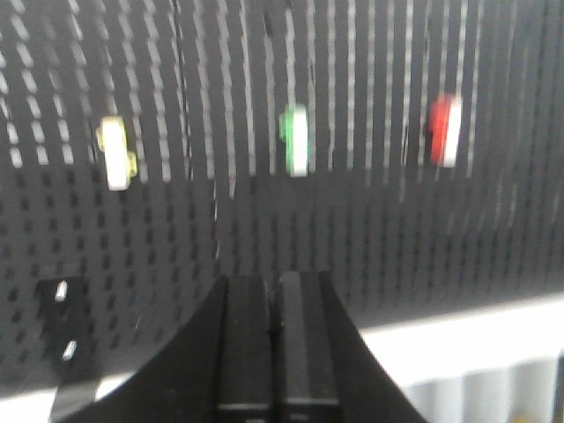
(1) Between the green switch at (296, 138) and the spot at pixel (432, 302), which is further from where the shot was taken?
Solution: The spot at pixel (432, 302), by depth.
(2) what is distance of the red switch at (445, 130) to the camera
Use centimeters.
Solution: 34.4 cm.
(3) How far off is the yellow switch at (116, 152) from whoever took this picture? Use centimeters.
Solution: The camera is 29.0 cm from the yellow switch at (116, 152).
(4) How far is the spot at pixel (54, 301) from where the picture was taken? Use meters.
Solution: Approximately 0.306 m.
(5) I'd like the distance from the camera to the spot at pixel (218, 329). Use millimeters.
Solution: Close to 88 mm.
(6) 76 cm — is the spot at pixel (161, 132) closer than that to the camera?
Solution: yes
